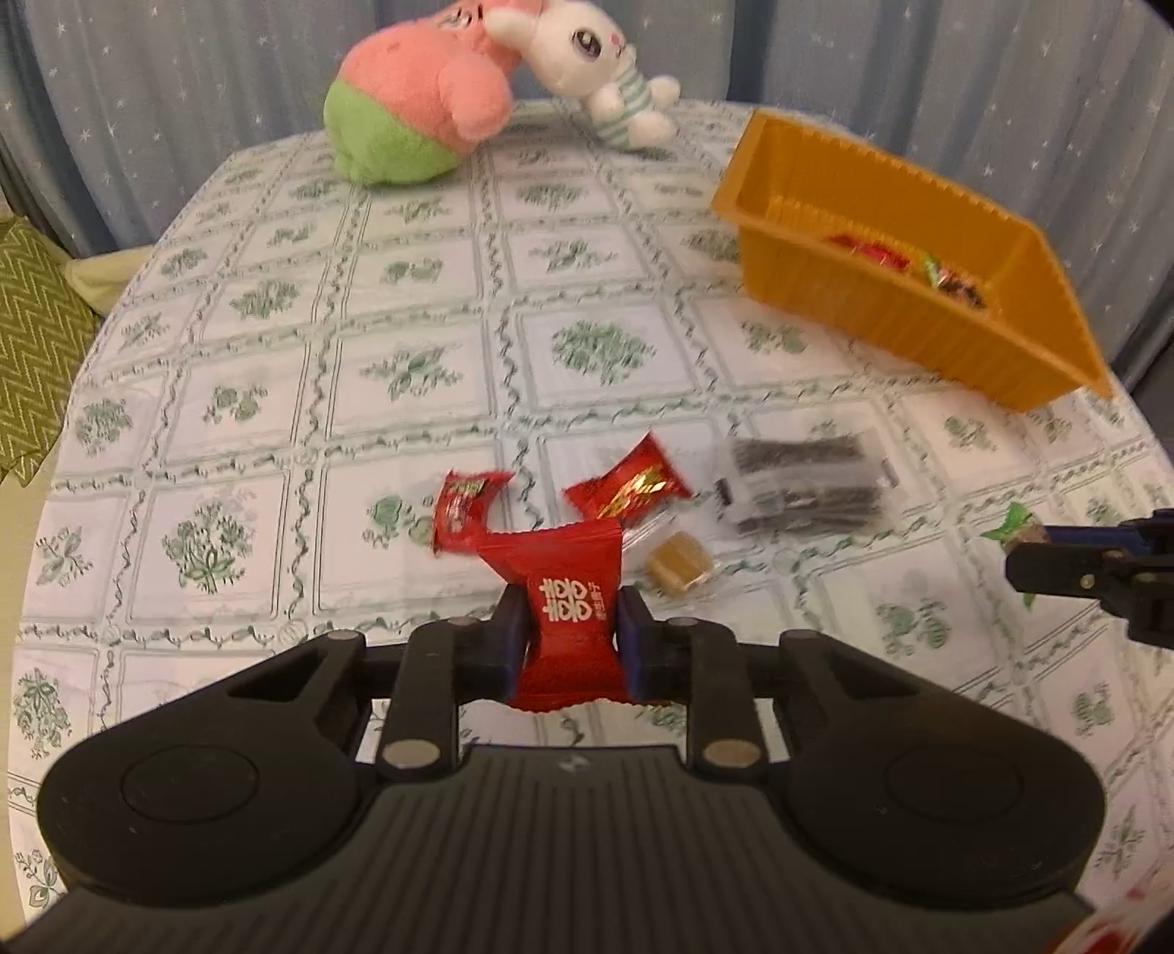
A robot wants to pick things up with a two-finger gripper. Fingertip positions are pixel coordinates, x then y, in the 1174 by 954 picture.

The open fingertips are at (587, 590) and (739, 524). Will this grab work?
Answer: No

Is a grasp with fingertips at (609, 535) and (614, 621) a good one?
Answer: No

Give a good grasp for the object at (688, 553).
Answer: [[666, 620], [686, 521]]

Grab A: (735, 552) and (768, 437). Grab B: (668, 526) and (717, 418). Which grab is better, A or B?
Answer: A

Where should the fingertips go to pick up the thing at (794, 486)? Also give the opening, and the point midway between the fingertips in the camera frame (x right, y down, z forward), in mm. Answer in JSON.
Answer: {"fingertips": [[784, 424], [787, 572]], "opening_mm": 77, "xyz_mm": [93, 12, 224]}

